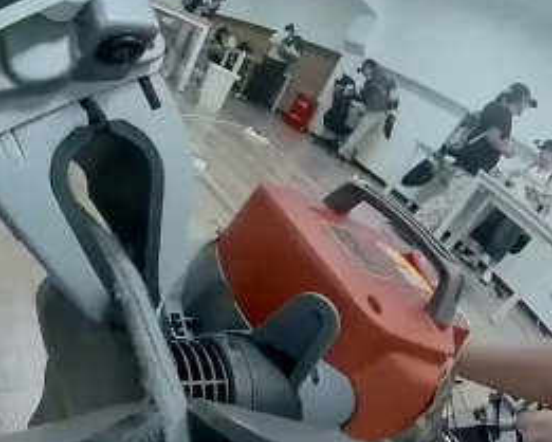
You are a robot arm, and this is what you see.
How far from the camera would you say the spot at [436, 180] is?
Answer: From the viewpoint of this photo, the spot at [436, 180] is 2.87 metres away.
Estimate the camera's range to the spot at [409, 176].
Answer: The estimated depth of the spot at [409, 176] from the camera is 2.94 metres.
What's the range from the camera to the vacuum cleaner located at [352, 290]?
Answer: The z-distance from the camera to the vacuum cleaner located at [352, 290] is 0.21 metres.
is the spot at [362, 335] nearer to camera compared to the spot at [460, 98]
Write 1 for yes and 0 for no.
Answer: 1
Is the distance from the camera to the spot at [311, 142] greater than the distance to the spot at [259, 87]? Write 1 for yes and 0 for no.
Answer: 0
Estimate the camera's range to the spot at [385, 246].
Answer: The spot at [385, 246] sits 0.34 metres from the camera.
